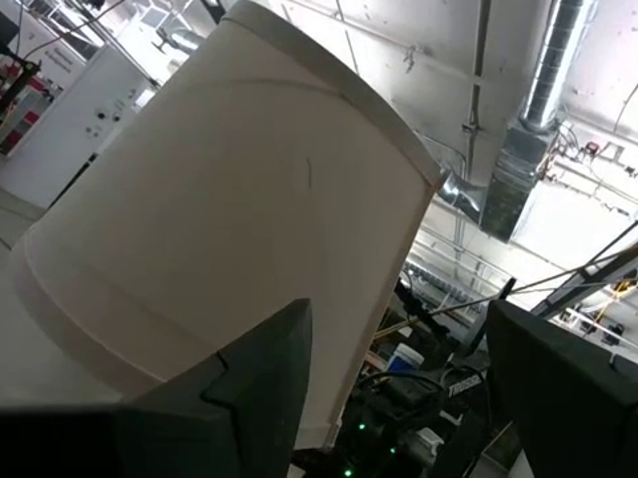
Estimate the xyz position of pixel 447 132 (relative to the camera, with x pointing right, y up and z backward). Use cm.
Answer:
(112.8, 93.8, -368.2)

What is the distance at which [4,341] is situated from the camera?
7.454 ft

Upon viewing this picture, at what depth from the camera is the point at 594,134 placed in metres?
2.602

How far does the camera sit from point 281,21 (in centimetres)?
22.6

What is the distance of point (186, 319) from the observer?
22.5cm

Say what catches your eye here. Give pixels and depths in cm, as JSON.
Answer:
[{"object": "white lampshade", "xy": [221, 227], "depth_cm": 22.5}]

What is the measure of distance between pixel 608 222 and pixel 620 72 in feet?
4.245

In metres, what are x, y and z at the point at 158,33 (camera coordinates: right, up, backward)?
(-1.463, 1.896, -4.130)

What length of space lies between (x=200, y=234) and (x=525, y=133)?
281.7 cm

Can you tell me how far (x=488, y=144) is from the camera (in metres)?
3.415

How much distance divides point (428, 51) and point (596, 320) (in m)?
3.399

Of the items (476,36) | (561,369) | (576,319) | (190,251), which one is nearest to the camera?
(561,369)

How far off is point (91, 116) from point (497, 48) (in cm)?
334.3

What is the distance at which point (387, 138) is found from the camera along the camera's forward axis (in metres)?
0.249

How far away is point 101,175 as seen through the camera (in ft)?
0.810

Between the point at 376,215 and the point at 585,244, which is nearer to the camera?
the point at 376,215

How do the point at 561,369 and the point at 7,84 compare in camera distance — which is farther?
the point at 7,84

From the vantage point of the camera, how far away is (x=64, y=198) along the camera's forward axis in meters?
0.260
